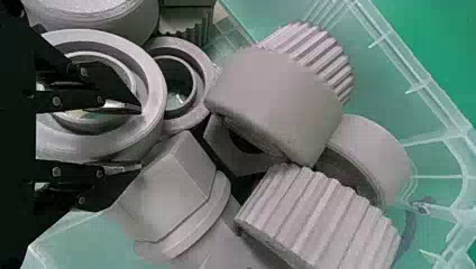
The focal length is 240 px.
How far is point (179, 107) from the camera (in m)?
0.23
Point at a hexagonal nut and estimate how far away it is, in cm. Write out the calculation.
Pixel: (167, 193)
Opposite edges: (131, 216), (204, 153)
Span in pixels = sqrt((204 - 131)^2 + (216 - 153)^2) = 96 px
Real span: about 7.5 cm
Depth = focal length * real span / span in pixels = 240 * 7.5 / 96 = 18.8 cm
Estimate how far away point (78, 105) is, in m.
0.11
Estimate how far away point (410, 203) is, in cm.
22.1
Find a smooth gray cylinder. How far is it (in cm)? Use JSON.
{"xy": [268, 98], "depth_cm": 14.8}
